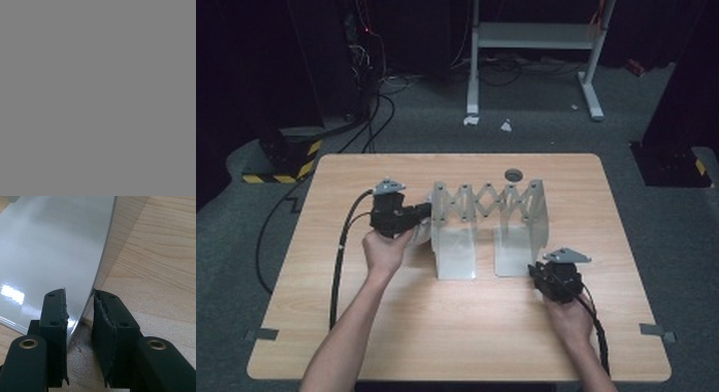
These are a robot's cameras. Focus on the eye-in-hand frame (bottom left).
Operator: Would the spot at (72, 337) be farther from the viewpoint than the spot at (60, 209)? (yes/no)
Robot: no
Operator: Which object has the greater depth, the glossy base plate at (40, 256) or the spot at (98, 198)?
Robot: the spot at (98, 198)
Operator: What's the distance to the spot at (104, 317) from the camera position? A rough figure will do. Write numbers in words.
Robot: eight centimetres
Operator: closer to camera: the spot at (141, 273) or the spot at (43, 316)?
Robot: the spot at (43, 316)
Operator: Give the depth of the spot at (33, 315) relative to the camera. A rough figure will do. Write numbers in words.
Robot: eleven centimetres
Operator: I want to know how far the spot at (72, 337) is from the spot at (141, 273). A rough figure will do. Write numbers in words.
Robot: six centimetres
